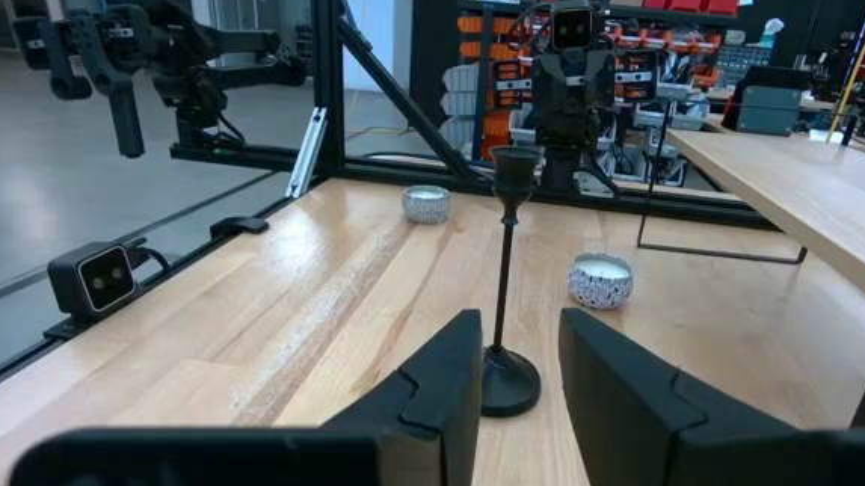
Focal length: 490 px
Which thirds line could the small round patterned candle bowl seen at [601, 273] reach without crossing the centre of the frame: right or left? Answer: Right.
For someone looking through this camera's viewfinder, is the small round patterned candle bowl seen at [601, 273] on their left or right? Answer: Right.
